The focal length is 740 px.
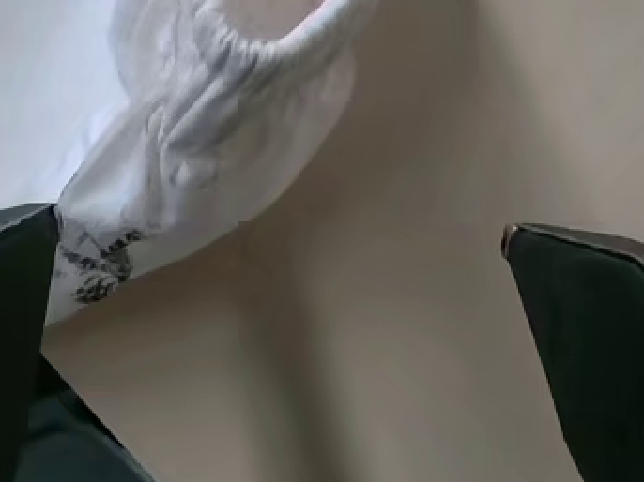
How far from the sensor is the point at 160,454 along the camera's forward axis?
14.2 cm

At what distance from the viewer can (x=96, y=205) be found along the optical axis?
10.7 cm

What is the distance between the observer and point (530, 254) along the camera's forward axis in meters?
0.100

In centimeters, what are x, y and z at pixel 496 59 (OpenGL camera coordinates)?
(3.4, 3.6, -14.8)

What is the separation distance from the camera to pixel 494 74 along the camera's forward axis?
0.149 meters

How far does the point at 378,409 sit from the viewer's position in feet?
0.449

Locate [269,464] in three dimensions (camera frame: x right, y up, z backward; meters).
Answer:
(-0.010, -0.041, -0.139)

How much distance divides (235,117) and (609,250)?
4.4 cm

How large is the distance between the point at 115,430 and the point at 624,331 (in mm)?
99

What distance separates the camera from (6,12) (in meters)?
0.197

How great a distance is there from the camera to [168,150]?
3.75 inches

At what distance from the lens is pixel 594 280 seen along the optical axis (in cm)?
8.5

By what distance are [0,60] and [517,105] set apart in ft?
0.447

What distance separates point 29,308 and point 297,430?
2.76 inches

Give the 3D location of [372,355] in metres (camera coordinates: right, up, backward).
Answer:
(0.009, -0.021, -0.140)

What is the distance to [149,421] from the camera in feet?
0.473

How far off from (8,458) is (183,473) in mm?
73

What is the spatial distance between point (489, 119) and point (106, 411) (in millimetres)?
95

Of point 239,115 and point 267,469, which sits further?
point 267,469
